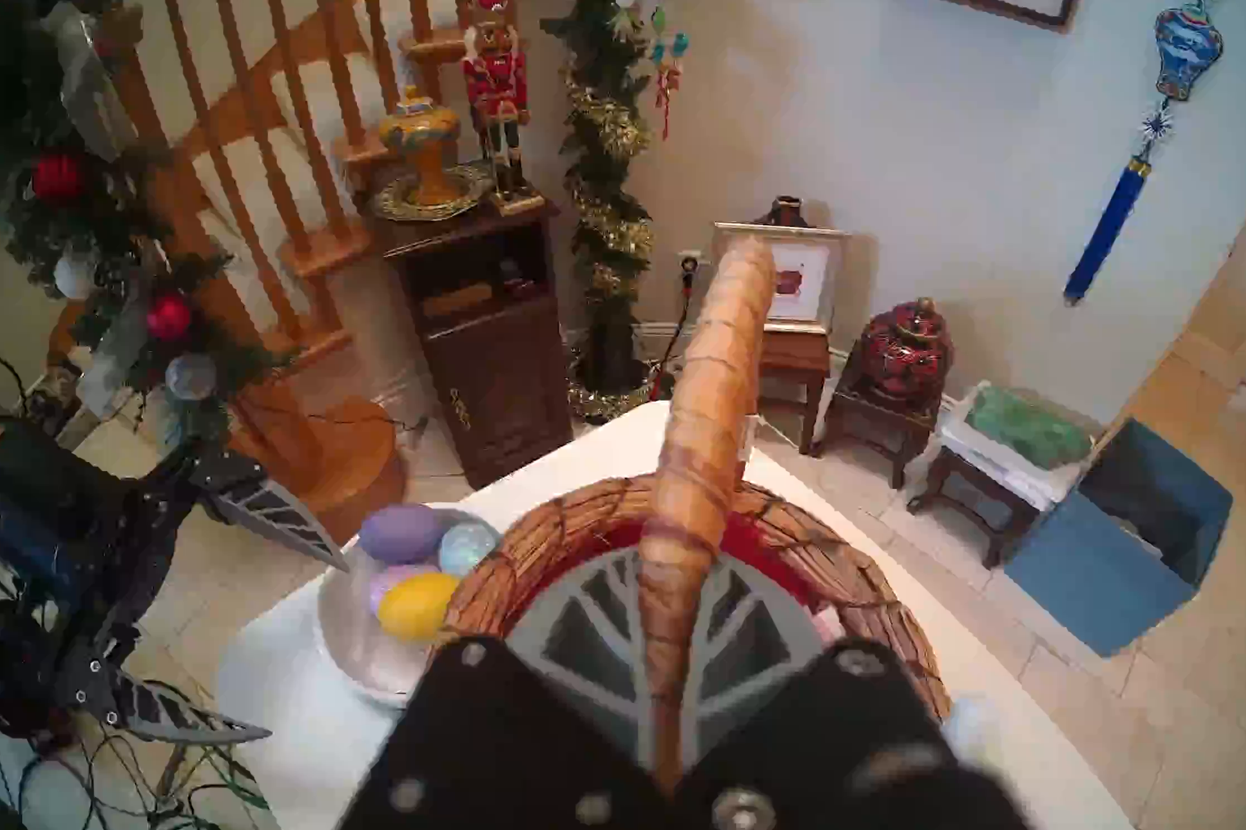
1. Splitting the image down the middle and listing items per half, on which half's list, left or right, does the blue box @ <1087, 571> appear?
Right
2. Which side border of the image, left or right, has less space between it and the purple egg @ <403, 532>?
Left
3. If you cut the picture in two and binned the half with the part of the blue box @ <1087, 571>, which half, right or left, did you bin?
Right
